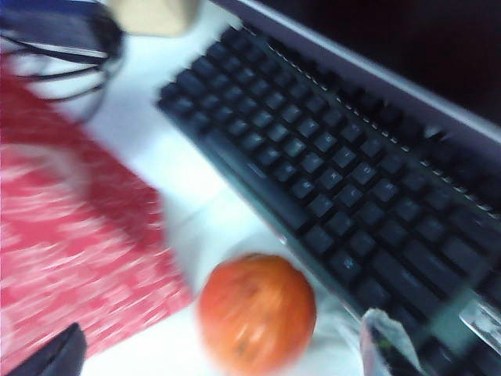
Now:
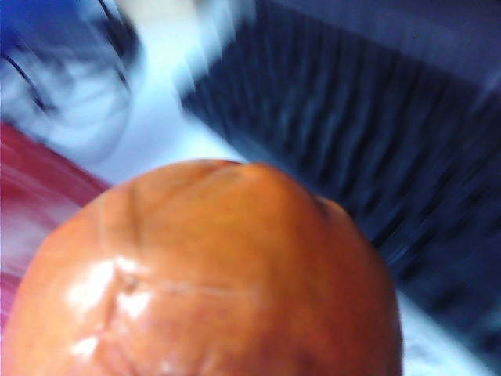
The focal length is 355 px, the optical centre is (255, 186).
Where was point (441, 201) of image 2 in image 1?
[388, 218]
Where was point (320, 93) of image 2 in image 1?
[291, 108]
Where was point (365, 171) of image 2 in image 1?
[324, 184]
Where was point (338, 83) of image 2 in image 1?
[308, 101]
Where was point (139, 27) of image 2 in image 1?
[120, 19]
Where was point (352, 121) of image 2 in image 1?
[318, 137]
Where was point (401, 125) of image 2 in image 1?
[360, 146]
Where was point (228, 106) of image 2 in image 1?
[203, 108]
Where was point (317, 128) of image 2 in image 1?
[285, 139]
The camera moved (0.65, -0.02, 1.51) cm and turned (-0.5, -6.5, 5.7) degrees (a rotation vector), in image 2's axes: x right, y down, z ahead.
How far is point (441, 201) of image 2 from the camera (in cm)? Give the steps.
Match in image 1: (388, 218)
Lens distortion: small
Without the rotation = (388, 218) rotated by (0.5, 6.5, -5.7) degrees = (439, 200)
Shift in x = 439 - 441 = -2 px, too small to triangulate
Depth ≈ 22.8 cm
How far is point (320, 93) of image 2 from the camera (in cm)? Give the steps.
Match in image 1: (291, 108)
Lens distortion: small
Without the rotation = (291, 108) rotated by (0.5, 6.5, -5.7) degrees = (324, 98)
Shift in y = 98 - 93 = 5 px, too small to triangulate
Depth ≈ 27.3 cm
